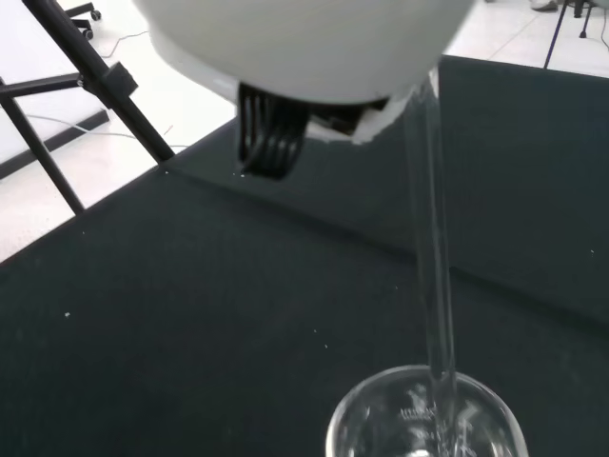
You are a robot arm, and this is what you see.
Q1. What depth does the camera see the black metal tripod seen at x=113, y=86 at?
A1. roughly 0.560 m

